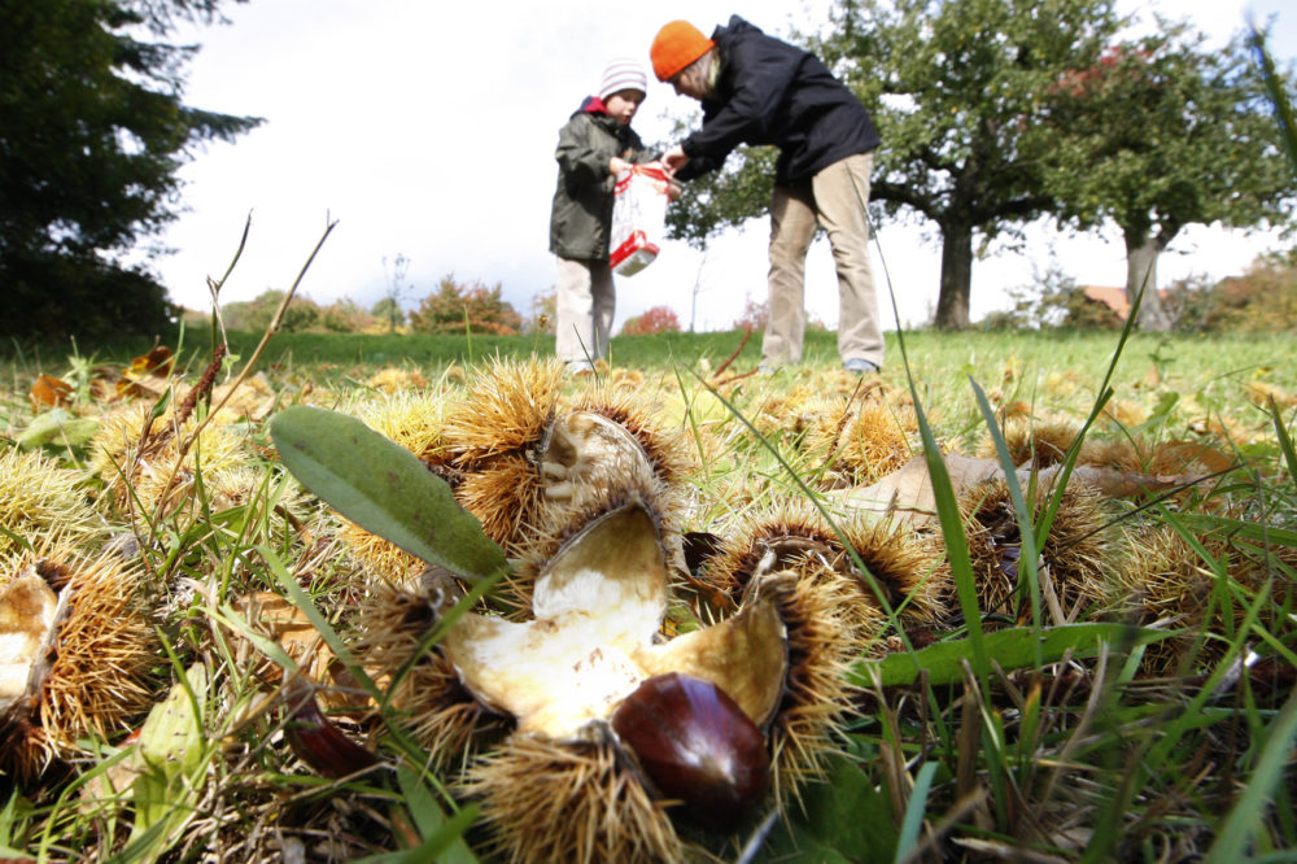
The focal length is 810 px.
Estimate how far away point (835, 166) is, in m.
2.980
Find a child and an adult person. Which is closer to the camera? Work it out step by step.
Child: at (592, 210), depth ≈ 349.1 cm
Adult person: at (803, 169), depth ≈ 308.3 cm
Depths: 308.3 < 349.1
Closer to the camera: adult person
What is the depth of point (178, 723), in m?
0.662
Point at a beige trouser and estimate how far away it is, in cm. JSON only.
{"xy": [850, 262], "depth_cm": 299.4}
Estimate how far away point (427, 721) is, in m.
0.601
